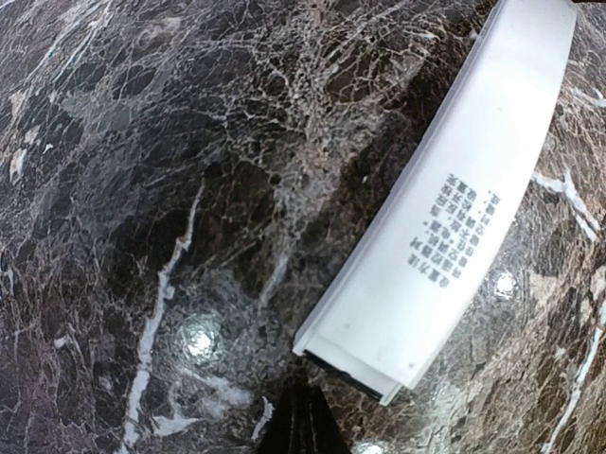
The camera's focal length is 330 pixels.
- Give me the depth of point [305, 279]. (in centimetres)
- approx. 9.8 cm
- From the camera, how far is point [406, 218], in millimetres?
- approx. 69 mm
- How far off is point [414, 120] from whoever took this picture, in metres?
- approx. 0.099 m
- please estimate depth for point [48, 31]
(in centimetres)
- approx. 11.4 cm
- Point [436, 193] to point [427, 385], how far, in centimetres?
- approx. 6.6 cm
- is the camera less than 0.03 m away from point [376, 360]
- no
